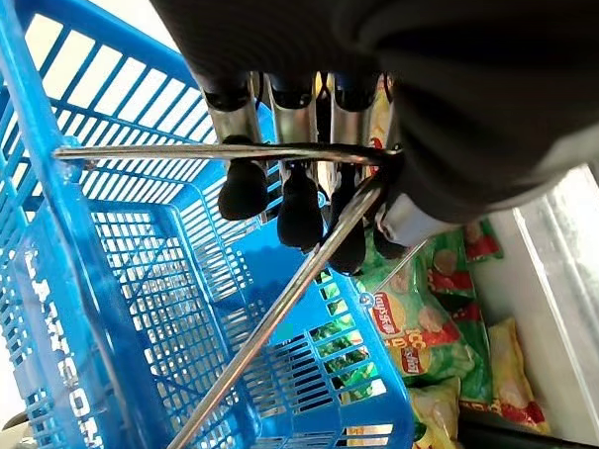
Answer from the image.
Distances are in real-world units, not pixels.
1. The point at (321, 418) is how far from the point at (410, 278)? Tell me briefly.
About 0.249 meters, straight-line.
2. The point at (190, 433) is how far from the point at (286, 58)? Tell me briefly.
About 0.134 meters, straight-line.
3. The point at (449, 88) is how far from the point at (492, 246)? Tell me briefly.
About 0.556 meters, straight-line.
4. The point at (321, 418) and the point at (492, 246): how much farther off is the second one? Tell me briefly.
0.188 meters more distance.
